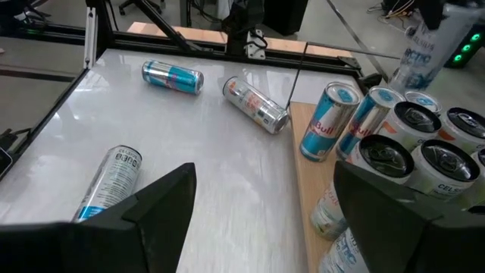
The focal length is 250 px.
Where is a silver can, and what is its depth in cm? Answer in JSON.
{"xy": [267, 113], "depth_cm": 49.6}
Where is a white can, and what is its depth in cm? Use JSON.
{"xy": [462, 132], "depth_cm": 28.4}
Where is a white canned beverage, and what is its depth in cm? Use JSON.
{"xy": [411, 124], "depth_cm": 28.3}
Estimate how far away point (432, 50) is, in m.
0.344
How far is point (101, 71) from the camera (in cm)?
60.9
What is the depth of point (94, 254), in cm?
4.5
